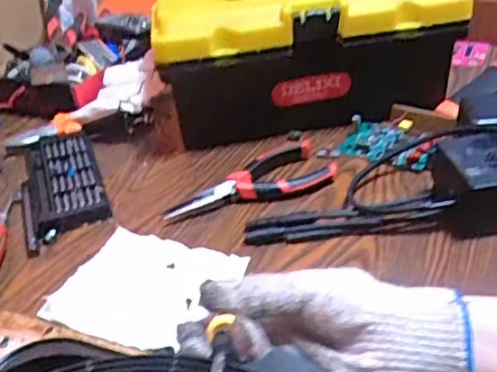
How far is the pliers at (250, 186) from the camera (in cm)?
52.8
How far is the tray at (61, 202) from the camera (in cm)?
55.8
